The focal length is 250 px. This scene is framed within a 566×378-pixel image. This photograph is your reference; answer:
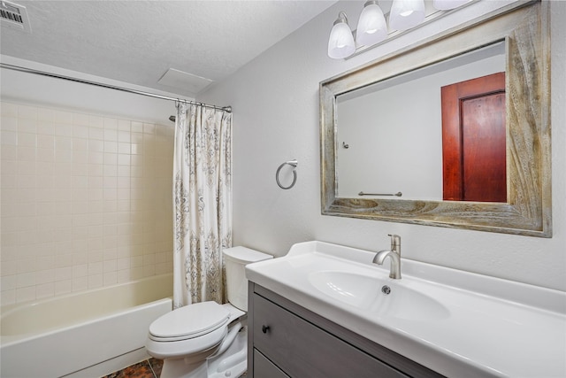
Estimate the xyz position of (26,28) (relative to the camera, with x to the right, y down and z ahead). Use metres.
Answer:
(-1.62, -1.01, 1.58)

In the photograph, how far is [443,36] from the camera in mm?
952

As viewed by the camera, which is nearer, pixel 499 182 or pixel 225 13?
pixel 499 182

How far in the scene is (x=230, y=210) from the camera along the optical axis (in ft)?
7.20

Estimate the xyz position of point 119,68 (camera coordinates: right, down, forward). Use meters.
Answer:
(-1.38, -1.02, 2.12)

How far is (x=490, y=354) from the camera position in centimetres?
51

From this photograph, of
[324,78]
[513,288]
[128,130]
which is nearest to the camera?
[513,288]

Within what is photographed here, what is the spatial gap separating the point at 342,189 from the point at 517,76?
771 millimetres

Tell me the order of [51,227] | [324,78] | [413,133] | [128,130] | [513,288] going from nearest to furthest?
[513,288], [413,133], [324,78], [51,227], [128,130]

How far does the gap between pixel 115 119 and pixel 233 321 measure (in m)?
2.07

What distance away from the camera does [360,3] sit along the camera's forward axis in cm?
124

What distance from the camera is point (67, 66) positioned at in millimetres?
2086

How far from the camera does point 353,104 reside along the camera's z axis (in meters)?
1.29

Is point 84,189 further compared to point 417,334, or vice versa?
point 84,189

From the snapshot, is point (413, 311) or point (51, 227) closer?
point (413, 311)

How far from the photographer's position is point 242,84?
210cm

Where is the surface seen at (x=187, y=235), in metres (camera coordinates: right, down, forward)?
(-0.74, 0.36, 1.94)

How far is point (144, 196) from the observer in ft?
8.18

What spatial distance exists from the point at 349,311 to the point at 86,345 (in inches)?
73.6

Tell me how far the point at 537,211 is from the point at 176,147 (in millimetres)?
2042

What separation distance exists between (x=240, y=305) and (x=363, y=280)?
1.03m

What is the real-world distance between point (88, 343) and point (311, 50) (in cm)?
233

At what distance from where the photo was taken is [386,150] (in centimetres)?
117
